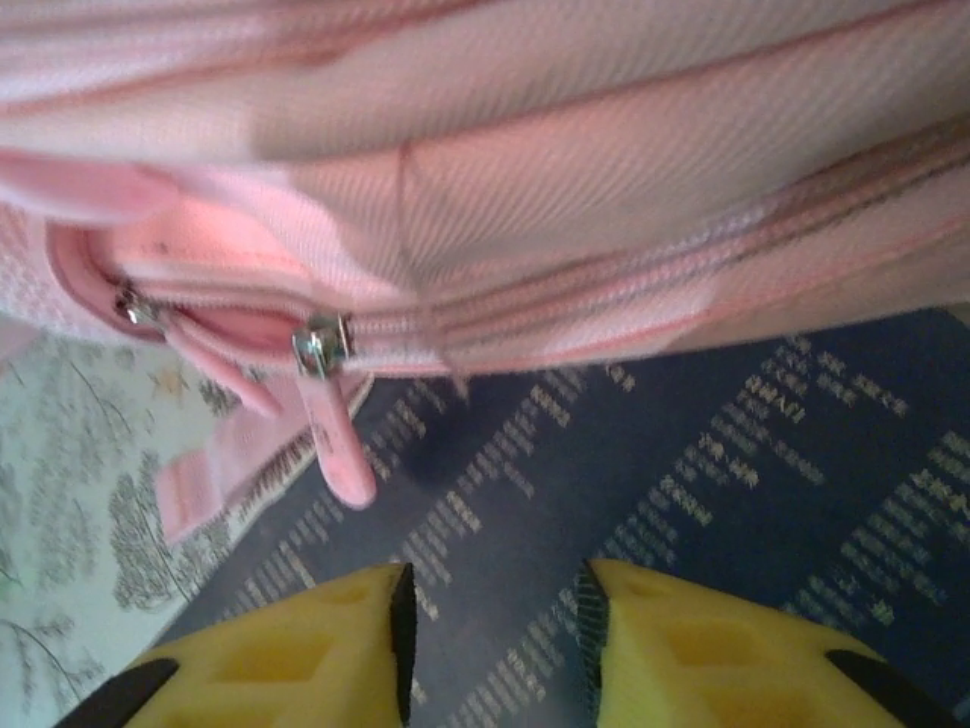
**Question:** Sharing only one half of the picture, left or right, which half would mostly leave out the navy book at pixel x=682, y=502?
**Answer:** Left.

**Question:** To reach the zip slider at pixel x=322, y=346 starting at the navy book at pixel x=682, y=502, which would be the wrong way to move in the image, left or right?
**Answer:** Right.

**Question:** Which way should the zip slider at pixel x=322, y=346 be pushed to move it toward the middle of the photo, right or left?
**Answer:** Right.

